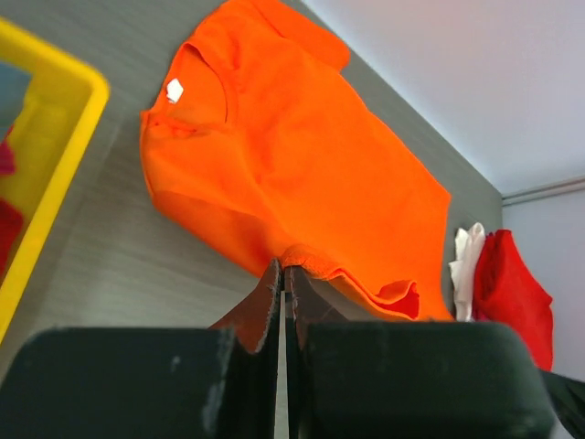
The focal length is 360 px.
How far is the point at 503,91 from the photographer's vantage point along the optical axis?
68.3cm

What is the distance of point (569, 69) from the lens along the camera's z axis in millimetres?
618

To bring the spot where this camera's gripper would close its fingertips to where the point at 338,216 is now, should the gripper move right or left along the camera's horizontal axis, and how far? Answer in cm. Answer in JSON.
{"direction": "right", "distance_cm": 6.4}

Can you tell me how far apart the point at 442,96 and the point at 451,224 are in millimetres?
262

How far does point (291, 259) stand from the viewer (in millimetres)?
142

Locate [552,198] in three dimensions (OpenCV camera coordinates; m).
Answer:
(0.662, -0.060, 0.907)

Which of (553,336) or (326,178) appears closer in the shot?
(326,178)

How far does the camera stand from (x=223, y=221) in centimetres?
25.0

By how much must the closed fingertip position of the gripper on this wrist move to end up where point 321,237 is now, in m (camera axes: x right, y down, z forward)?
(0.038, 0.002, 0.304)

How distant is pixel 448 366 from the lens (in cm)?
3.2

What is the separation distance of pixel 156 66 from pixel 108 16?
6.3 centimetres

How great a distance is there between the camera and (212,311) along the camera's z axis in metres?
0.373

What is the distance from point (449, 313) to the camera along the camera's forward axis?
656mm

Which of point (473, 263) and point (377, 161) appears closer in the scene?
point (377, 161)

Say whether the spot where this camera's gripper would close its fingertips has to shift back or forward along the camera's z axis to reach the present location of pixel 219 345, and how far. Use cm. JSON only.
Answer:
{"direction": "back", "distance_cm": 11.6}

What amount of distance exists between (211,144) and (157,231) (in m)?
0.102

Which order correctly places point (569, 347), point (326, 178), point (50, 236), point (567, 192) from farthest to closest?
point (567, 192), point (569, 347), point (326, 178), point (50, 236)

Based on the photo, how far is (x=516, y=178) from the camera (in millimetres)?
926

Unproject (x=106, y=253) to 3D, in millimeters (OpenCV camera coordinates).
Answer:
(-167, 29, 319)

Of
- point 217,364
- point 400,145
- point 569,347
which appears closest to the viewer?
point 217,364

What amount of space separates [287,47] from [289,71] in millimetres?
38

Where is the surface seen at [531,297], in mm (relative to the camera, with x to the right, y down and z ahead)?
(479, 153, 714)

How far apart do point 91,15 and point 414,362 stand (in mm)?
441

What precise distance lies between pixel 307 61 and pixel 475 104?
1.376ft

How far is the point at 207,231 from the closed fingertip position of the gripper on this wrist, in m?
0.119

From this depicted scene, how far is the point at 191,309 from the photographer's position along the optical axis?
359 mm

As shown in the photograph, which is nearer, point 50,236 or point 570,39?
point 50,236
